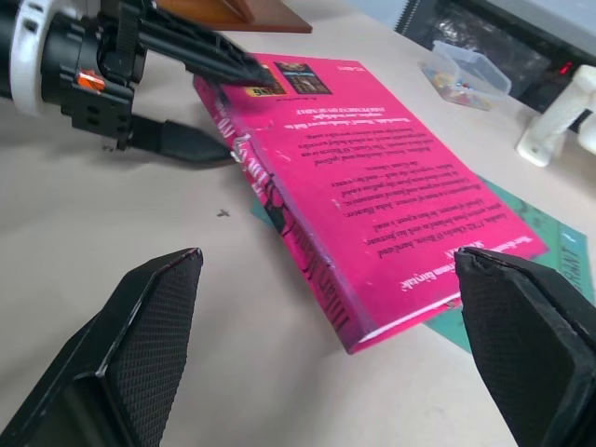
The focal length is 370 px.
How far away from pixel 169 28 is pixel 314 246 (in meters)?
0.132

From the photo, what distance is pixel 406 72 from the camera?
0.559 metres

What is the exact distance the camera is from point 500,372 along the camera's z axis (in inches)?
3.00

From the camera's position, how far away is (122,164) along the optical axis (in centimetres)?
24.1

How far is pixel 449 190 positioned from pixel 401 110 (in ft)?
0.314

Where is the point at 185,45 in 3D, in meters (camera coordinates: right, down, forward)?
(-0.054, -0.091, 0.185)

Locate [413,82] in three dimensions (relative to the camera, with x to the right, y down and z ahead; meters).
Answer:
(0.180, -0.211, 0.540)

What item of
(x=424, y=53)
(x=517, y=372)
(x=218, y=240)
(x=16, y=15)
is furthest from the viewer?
(x=424, y=53)

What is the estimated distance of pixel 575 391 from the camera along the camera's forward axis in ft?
0.188

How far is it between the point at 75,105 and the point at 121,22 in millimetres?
48

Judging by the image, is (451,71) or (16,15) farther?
(451,71)

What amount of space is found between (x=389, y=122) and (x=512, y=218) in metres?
0.113

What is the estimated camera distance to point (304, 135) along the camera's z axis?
23.8 cm

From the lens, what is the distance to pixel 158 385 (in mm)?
72

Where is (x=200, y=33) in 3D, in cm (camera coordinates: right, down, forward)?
(-4.8, -10.0, 19.0)

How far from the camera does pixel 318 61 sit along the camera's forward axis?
12.43 inches

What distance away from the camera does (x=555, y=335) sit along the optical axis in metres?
0.061

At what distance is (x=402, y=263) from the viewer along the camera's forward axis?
187 mm

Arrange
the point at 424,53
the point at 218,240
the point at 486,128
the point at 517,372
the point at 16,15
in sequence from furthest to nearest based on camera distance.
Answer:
the point at 424,53
the point at 486,128
the point at 218,240
the point at 16,15
the point at 517,372

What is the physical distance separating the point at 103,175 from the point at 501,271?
0.227m

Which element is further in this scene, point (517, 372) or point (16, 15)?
point (16, 15)

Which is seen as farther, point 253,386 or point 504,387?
point 253,386

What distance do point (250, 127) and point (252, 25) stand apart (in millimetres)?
304
